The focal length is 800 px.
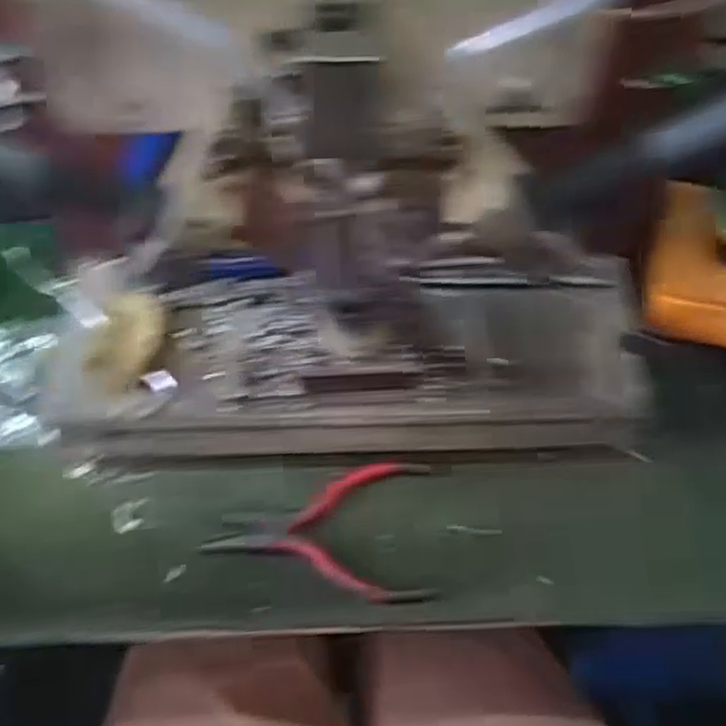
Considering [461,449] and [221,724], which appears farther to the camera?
[221,724]

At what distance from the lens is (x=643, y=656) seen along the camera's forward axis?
62.7 centimetres

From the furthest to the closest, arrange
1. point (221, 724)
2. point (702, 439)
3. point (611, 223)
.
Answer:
point (702, 439), point (221, 724), point (611, 223)

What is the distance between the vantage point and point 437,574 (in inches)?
17.02

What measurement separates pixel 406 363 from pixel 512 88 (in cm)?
14.1

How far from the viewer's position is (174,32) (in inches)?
8.37

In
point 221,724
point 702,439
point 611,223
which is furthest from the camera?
point 702,439

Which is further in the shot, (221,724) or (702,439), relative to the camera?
(702,439)

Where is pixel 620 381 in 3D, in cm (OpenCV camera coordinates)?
(12.6, 0.9, 39.4)

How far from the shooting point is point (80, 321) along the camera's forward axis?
420 millimetres

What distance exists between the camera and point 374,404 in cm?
41.2

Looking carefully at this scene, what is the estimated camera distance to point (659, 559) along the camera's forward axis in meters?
0.614

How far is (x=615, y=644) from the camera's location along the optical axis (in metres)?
0.641

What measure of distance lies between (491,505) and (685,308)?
14.4 cm

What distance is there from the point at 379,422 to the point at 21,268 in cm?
25.9

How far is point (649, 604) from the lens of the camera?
0.621m

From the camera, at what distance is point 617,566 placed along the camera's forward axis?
25.05 inches

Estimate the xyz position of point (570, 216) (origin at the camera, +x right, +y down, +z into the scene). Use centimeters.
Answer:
(10.6, -7.5, 41.1)

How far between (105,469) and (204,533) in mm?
66

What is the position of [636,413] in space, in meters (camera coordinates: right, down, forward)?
(0.134, 0.025, 0.395)

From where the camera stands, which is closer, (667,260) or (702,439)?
(667,260)

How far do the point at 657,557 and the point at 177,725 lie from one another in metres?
0.369

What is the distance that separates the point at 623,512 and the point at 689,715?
0.510 ft
